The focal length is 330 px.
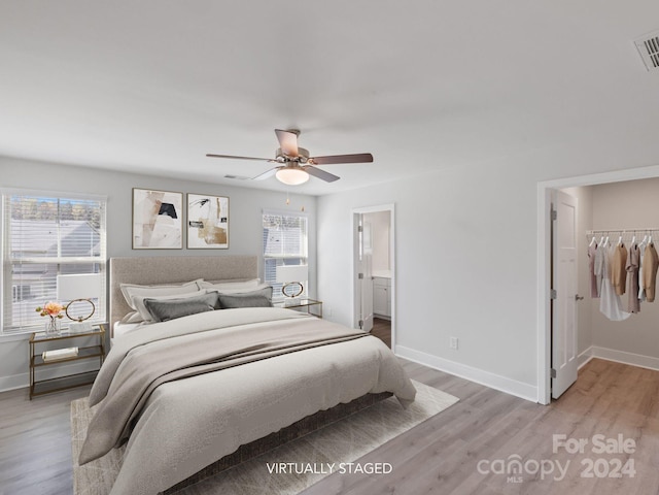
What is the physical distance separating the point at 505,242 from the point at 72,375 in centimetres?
504

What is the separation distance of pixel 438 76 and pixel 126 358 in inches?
122

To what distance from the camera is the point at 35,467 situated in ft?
7.34

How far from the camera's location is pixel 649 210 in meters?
4.02

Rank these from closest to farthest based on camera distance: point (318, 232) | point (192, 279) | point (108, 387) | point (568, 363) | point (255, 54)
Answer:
point (255, 54), point (108, 387), point (568, 363), point (192, 279), point (318, 232)

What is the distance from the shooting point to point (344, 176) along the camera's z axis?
4.37m

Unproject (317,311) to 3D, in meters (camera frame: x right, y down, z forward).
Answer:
(-0.21, 1.14, 5.79)

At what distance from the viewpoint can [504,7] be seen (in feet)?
4.34

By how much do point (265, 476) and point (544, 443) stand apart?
212 centimetres

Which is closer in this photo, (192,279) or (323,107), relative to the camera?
(323,107)

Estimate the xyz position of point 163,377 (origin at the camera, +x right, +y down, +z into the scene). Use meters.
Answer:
(-1.12, 0.88, 2.19)

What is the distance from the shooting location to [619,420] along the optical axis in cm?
285

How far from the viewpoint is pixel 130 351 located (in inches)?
108

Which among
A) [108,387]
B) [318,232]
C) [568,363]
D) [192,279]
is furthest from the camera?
[318,232]

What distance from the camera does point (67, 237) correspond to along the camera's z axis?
375 centimetres

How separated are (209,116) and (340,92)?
1.02 m

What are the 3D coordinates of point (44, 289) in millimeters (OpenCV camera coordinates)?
(-3199, 469, 3656)

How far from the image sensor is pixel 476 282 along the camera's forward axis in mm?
3684

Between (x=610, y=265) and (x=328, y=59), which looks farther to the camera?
(x=610, y=265)

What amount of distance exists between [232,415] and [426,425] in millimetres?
1682

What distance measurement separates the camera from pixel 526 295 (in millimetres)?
3273

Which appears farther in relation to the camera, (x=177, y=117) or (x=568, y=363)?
(x=568, y=363)

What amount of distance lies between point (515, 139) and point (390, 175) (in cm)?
165
